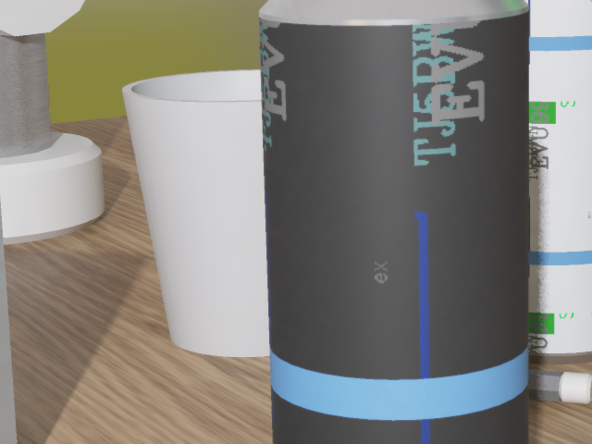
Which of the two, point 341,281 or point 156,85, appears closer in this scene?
point 341,281

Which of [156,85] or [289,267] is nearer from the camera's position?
[289,267]

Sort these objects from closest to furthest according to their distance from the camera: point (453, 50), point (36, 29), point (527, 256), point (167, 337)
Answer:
point (453, 50) < point (527, 256) < point (167, 337) < point (36, 29)

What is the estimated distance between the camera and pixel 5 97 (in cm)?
72.1

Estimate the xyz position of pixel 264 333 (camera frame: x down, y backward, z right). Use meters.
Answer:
(0.037, -0.539, -0.010)

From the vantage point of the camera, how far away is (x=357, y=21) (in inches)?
11.80

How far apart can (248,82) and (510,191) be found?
0.925ft

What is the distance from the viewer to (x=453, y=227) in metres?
0.308

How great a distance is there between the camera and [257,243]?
527mm

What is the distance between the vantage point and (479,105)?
0.306 meters

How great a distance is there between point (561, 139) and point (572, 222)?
0.087ft

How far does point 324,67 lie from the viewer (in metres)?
0.304

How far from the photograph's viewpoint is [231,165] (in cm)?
51.8

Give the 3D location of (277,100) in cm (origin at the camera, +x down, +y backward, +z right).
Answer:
(-2.3, -31.5, -0.4)

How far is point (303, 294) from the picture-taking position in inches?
12.50

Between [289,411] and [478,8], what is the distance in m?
0.088

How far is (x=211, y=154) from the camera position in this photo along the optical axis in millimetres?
518

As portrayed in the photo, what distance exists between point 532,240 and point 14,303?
209mm

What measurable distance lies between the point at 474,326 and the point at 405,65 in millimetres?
53

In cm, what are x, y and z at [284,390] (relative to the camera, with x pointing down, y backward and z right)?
(3.4, -32.8, -0.2)

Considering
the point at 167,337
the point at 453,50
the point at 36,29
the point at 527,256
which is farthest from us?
the point at 36,29

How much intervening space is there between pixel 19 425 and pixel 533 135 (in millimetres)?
178
